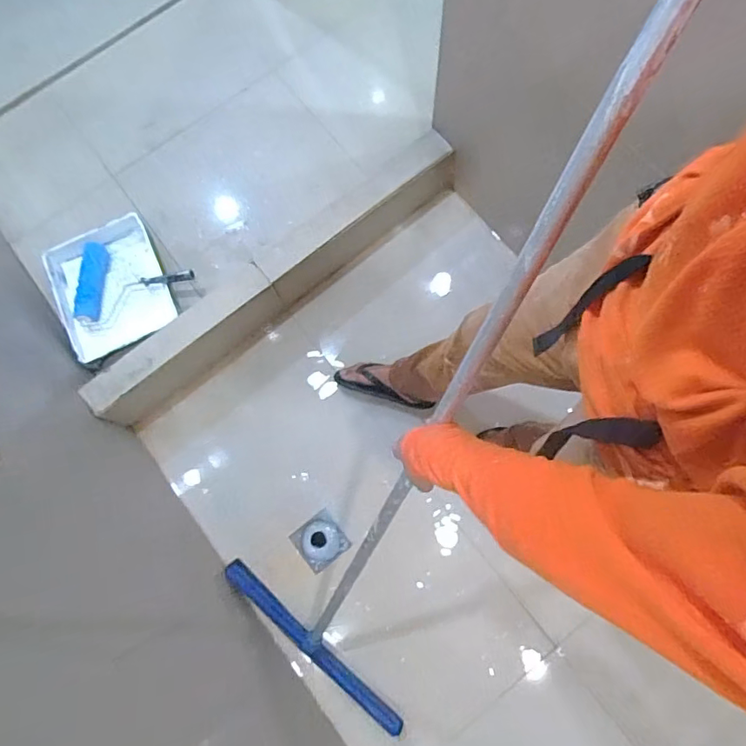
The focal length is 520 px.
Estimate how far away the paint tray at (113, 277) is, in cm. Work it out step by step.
Endpoints: (84, 233), (134, 343)
Actual span ≈ 33.1 cm
Apparent span = sqrt((134 - 84)^2 + (343 - 233)^2) = 121 px
Depth = focal length * actual span / apparent span = 520 * 33.1 / 121 = 142.2 cm
